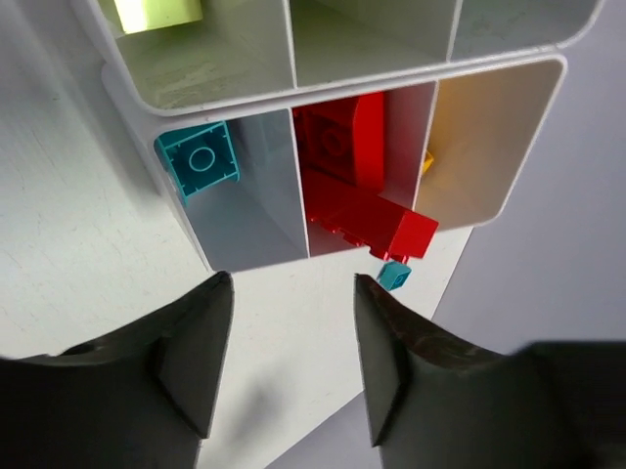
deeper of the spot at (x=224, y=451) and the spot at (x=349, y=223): The spot at (x=224, y=451)
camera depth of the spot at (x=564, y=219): 491 millimetres
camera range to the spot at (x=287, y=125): 143 millimetres
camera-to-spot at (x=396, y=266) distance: 507 millimetres
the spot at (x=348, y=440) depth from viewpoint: 887 millimetres
